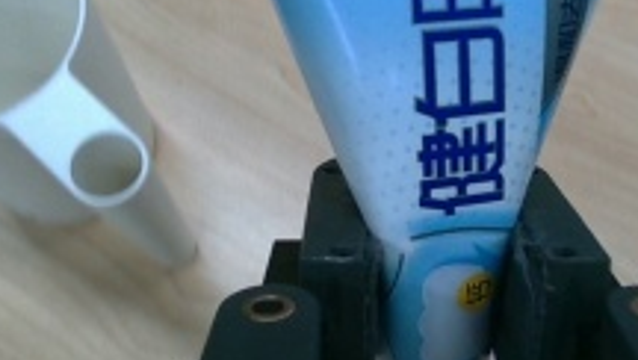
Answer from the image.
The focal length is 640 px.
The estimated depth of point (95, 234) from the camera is 11 inches.
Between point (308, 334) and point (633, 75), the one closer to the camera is point (308, 334).
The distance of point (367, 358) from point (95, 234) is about 9 inches.
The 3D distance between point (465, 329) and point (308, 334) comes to 1 inch.
